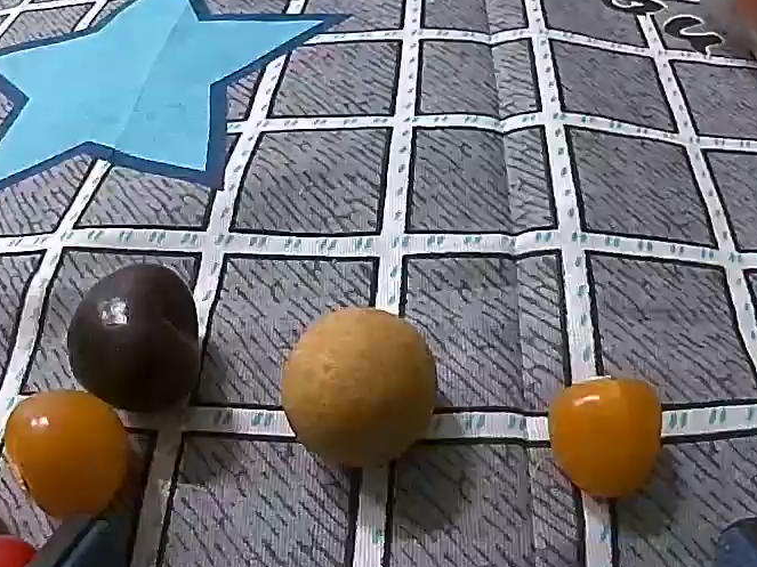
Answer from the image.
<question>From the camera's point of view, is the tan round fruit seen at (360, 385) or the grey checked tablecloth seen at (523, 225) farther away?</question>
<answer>grey checked tablecloth</answer>
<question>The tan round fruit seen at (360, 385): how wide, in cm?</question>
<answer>2.5</answer>
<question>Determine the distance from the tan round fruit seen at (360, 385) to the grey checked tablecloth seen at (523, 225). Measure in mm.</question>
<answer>64</answer>
